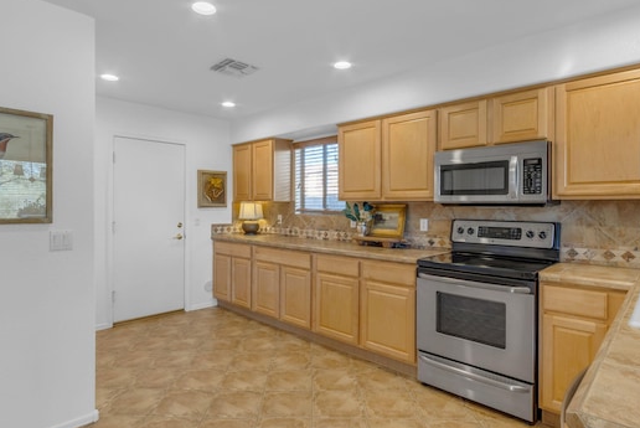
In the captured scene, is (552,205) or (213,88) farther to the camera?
(213,88)

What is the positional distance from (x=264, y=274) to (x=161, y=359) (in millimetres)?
1331

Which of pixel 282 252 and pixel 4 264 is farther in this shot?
pixel 282 252

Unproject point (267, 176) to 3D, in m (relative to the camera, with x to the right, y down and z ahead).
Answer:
(-0.64, -0.44, 4.60)

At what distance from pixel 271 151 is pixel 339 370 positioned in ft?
8.53

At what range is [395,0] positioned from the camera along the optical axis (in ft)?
7.26

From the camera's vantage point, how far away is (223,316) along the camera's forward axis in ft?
14.6

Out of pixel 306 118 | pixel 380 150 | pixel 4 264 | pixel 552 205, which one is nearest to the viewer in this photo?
pixel 4 264

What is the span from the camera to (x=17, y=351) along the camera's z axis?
197 cm

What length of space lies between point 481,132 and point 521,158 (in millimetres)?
372

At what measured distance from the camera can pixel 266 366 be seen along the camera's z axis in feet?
10.1

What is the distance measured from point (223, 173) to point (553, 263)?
3.79 meters

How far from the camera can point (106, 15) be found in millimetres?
2313

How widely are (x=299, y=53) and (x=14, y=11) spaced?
5.69ft

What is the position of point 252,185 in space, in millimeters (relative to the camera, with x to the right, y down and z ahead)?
(-851, -353, 4781)

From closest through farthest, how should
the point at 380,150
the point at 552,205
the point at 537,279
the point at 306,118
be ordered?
the point at 537,279 → the point at 552,205 → the point at 380,150 → the point at 306,118

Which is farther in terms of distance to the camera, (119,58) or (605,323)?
(119,58)

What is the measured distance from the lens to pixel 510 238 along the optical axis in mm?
2915

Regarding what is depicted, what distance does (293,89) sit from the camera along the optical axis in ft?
12.5

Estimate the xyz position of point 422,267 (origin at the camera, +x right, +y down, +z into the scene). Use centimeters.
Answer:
(74, 39, 281)

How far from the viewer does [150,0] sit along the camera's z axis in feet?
7.11

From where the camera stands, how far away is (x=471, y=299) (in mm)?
2565

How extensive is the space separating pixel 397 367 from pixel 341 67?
2.47 m
